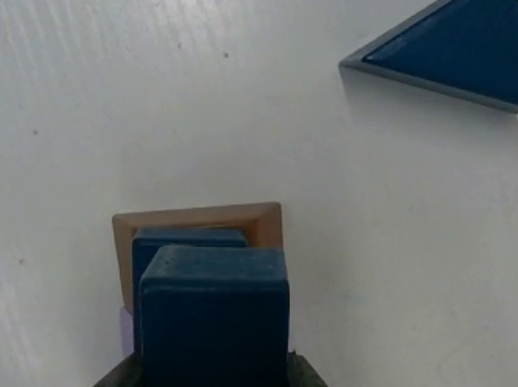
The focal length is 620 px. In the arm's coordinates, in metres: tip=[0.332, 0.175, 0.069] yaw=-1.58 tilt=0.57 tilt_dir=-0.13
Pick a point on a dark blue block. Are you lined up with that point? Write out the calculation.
Dark blue block: at (214, 312)
Going straight down, the gripper lands at: (216, 367)
Offset right in the image ≈ -0.001 m
Offset up in the image ≈ 0.021 m
Image right, in the arm's axes = (cos(yaw), sin(yaw)) = (cos(-1.58), sin(-1.58)) = (-0.009, -1.000)
Image up, in the arm's axes = (-sin(yaw), cos(yaw)) = (1.000, -0.009)
Move = offset right × image right + offset up × image up = -0.001 × (-0.009, -1.000) + 0.021 × (1.000, -0.009) = (0.021, 0.001) m
Target = tip + move = (0.332, 0.175) + (0.021, 0.001) = (0.353, 0.176) m
Length of the move = √(0.021² + 0.001²) = 0.021 m
Lined up (within 0.02 m)? 0.021 ≥ 0.02, so no
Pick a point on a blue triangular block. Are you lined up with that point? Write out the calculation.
Blue triangular block: at (469, 47)
Going straight down, the gripper lands at: (216, 367)
Offset right in the image ≈ 0.064 m
Offset up in the image ≈ 0.074 m
Image right, in the arm's axes = (cos(yaw), sin(yaw)) = (cos(-1.58), sin(-1.58)) = (-0.009, -1.000)
Image up, in the arm's axes = (-sin(yaw), cos(yaw)) = (1.000, -0.009)
Move = offset right × image right + offset up × image up = 0.064 × (-0.009, -1.000) + 0.074 × (1.000, -0.009) = (0.073, -0.065) m
Target = tip + move = (0.332, 0.175) + (0.073, -0.065) = (0.405, 0.110) m
Length of the move = √(0.073² + (-0.065)²) = 0.098 m
Lined up (within 0.02 m)? 0.098 ≥ 0.02, so no
